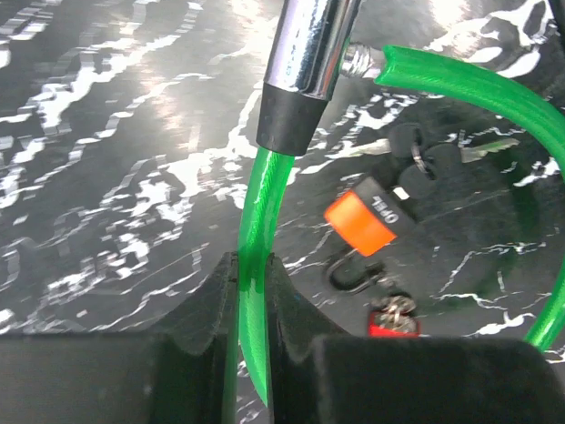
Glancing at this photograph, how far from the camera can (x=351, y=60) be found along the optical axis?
122 millimetres

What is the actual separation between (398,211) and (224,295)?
155 millimetres

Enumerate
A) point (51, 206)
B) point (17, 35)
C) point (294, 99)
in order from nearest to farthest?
point (294, 99), point (17, 35), point (51, 206)

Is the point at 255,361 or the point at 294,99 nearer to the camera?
the point at 294,99

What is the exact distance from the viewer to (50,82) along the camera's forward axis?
22.4 cm

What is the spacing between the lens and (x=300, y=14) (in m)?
0.105

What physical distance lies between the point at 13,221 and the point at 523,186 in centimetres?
32.3

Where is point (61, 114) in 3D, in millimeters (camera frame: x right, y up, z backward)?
(-134, 59, -230)

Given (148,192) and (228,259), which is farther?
(148,192)

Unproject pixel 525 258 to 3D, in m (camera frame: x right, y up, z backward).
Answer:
(0.144, -0.028, -0.242)

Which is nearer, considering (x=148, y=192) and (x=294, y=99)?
(x=294, y=99)

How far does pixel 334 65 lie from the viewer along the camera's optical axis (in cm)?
11.3

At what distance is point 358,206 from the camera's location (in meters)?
0.223

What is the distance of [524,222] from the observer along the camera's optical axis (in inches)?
9.22

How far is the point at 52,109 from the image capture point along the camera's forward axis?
9.04 inches

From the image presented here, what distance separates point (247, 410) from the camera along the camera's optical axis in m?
0.298

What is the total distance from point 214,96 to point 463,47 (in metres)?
0.133

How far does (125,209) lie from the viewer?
0.817 ft

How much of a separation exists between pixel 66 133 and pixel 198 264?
0.116 m

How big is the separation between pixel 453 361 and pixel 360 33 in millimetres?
203

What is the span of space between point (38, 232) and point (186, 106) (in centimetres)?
14.0

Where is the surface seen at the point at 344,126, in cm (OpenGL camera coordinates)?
(3.4, 4.8, -22.2)

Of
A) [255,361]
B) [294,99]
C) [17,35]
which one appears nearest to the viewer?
[294,99]
